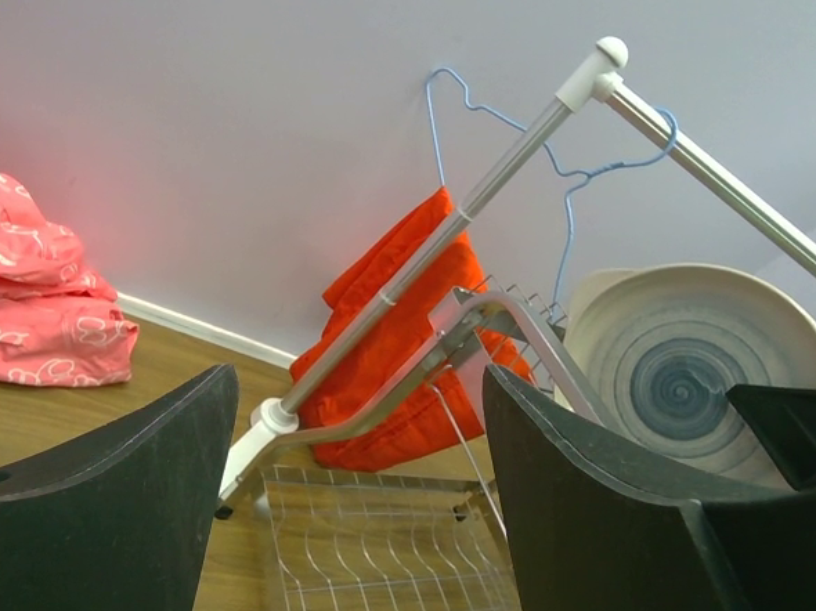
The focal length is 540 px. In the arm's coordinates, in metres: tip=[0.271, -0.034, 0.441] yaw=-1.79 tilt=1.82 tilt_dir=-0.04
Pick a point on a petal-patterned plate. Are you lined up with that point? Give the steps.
Petal-patterned plate: at (661, 339)
Going straight down, the gripper lands: below the image
Offset right in the image ≈ 0.254 m
Offset up in the image ≈ 0.210 m
Image right, in the arm's axes = (cos(yaw), sin(yaw)) = (cos(-1.79), sin(-1.79)) = (-0.217, -0.976)
Image up, in the arm's axes = (-sin(yaw), cos(yaw)) = (0.976, -0.217)
Move = offset right × image right + offset up × image up = 0.254 × (-0.217, -0.976) + 0.210 × (0.976, -0.217) = (0.150, -0.293) m
Target = tip + move = (0.271, -0.034) + (0.150, -0.293) = (0.421, -0.327) m
Length of the move = √(0.150² + (-0.293)²) = 0.329 m
Lined up (within 0.02 m)? 0.329 ≥ 0.02, so no
